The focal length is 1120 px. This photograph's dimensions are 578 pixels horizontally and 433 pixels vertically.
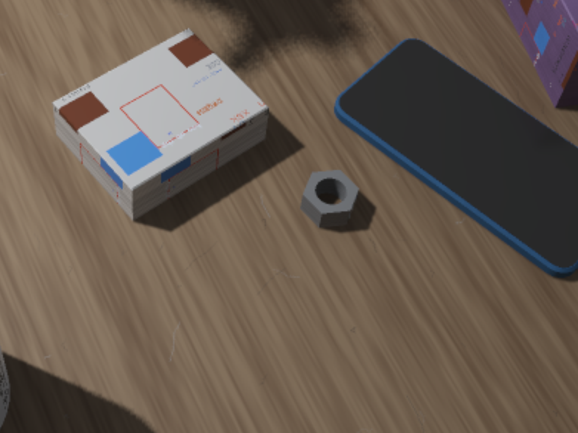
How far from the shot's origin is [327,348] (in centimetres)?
54.0

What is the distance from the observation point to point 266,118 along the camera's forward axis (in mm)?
588

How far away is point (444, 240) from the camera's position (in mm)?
581

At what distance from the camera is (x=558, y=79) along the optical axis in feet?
2.06

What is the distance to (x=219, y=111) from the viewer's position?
0.58 metres

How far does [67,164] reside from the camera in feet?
1.91
